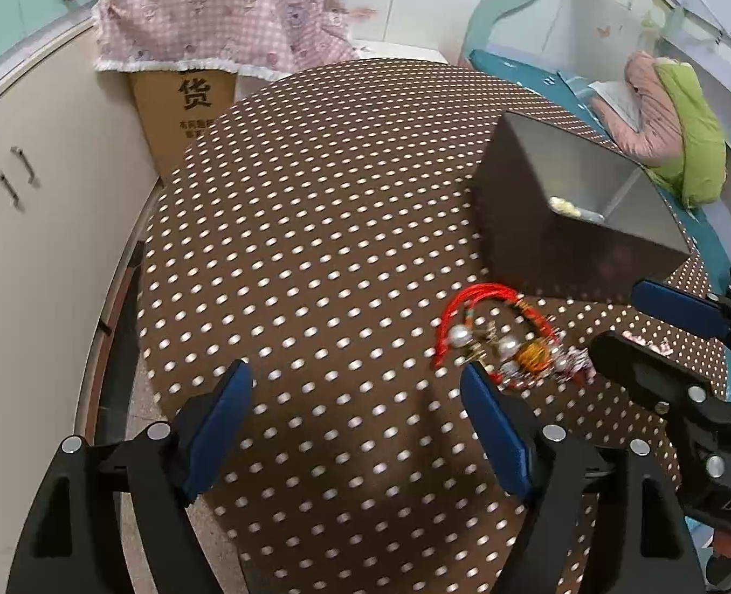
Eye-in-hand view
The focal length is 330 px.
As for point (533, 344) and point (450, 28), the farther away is point (450, 28).
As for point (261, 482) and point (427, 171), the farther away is point (427, 171).
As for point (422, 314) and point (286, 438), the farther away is point (422, 314).
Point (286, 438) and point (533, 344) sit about 13.0 centimetres from each other.
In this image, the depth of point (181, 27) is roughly 52.6 centimetres.
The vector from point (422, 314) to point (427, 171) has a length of 11.8 centimetres.
